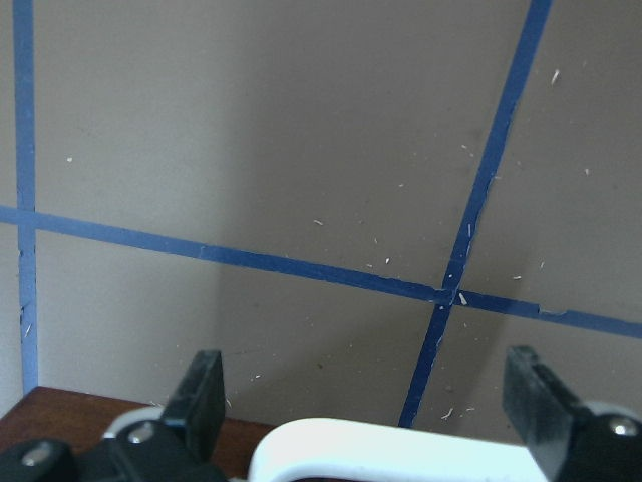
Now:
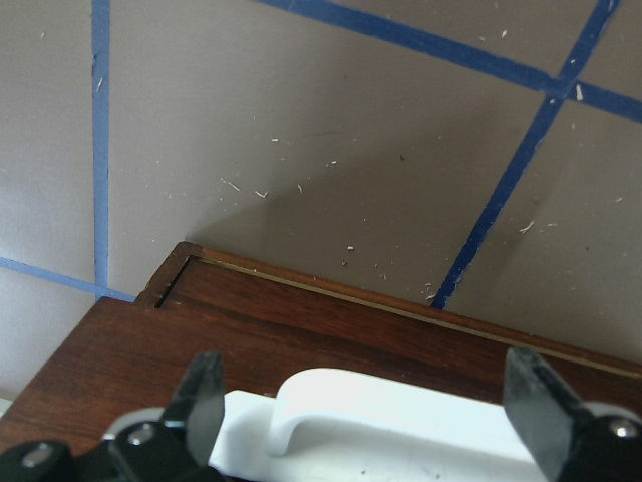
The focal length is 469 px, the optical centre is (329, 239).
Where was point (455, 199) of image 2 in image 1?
[377, 396]
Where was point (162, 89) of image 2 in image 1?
[88, 330]
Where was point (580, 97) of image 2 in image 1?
[465, 302]
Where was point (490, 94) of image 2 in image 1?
[387, 307]
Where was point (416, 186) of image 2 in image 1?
[338, 389]
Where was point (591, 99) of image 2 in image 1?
[475, 303]
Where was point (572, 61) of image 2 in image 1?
[450, 276]
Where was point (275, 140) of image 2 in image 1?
hidden
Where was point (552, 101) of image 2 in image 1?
[441, 308]
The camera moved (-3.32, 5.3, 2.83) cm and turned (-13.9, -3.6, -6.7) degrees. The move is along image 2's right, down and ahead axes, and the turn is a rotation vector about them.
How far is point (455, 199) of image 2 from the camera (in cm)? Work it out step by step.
In image 1: (377, 396)
Lens distortion: small
With the camera's turn undone = (377, 396) rotated by (13.9, 3.6, 6.7) degrees = (392, 284)
Disparity in y = 284 − 199 = 85 px
Pixels from centre = 284 − 239 = 45 px
Depth = (focal length × move down − pixels from centre × move ahead) ÷ disparity = (469 × 5.3 − 45 × 2.83) ÷ 85 = (2485.7 − 127.35) ÷ 85 = 2358.35 ÷ 85 = 27.7 cm
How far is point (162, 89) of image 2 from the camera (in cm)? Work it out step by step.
In image 1: (88, 330)
Lens distortion: small
With the camera's turn undone = (88, 330) rotated by (13.9, 3.6, 6.7) degrees = (124, 188)
Disparity in y = 188 − 89 = 99 px
Pixels from centre = 188 − 239 = -51 px
Depth = (focal length × move down − pixels from centre × move ahead) ÷ disparity = (469 × 5.3 − (-51) × 2.83) ÷ 99 = (2485.7 − (-144.33)) ÷ 99 = 2630.03 ÷ 99 = 26.6 cm
